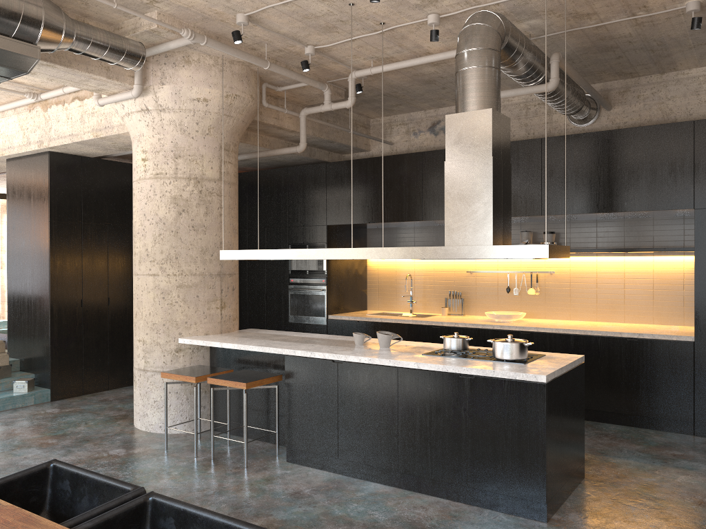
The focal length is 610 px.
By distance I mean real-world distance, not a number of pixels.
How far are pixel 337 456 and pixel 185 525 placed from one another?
8.42 feet

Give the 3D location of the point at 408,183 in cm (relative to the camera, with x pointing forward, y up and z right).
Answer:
(757, 100, 69)

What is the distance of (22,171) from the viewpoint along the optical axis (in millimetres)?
7670

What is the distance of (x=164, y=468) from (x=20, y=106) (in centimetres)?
486

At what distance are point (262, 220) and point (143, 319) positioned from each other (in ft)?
10.4

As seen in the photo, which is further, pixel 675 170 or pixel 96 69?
pixel 675 170

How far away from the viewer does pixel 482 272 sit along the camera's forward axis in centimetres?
807

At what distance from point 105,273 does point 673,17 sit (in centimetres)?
695

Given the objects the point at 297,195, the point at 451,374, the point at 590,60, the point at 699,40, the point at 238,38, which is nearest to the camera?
the point at 451,374

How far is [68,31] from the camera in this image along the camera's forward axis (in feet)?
14.8

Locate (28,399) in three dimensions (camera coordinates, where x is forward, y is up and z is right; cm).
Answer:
(713, -158, -378)

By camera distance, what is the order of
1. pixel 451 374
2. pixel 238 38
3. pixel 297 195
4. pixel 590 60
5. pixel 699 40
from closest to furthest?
pixel 451 374
pixel 238 38
pixel 699 40
pixel 590 60
pixel 297 195

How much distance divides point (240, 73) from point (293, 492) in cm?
398

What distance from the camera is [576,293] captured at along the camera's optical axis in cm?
743

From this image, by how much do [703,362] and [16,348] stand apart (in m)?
7.87

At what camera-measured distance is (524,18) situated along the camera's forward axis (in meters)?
5.33

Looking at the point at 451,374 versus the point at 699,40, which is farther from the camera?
the point at 699,40

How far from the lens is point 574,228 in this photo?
24.4 ft

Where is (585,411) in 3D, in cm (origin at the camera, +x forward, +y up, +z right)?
(642, -155, 244)

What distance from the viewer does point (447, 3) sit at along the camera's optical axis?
5.02 m

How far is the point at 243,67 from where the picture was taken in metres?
6.13

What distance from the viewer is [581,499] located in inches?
169

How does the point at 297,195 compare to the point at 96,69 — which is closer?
the point at 96,69
